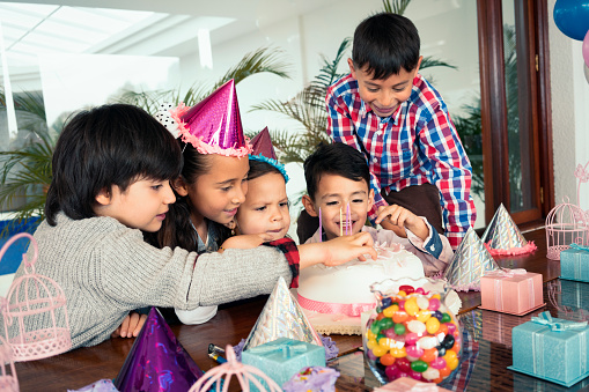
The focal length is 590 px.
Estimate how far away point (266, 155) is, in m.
1.73
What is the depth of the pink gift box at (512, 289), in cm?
116.1
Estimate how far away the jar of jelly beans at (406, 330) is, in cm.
78.4
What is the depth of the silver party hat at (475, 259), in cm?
139.4
